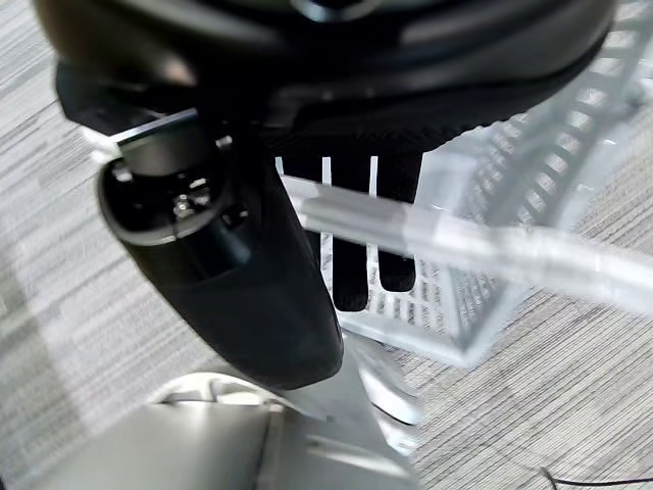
[INFO] depth of the surface at <15, 219> (centimetres): 73.8
[INFO] the surface at <417, 462> vs the surface at <217, 309> closest: surface at <217, 309>
[INFO] far object the surface at <174, 332> vs the surface at <352, 138>: surface at <174, 332>
[INFO] measured distance the surface at <15, 219> to the surface at <192, 21> (centimetres): 100.8
[INFO] range to the surface at <192, 21> (centimetres): 4.3
[INFO] 3D distance between the surface at <174, 332> and the surface at <217, 309> (centimetres): 67.2
[INFO] depth at the surface at <64, 86> (centimetres): 5.0
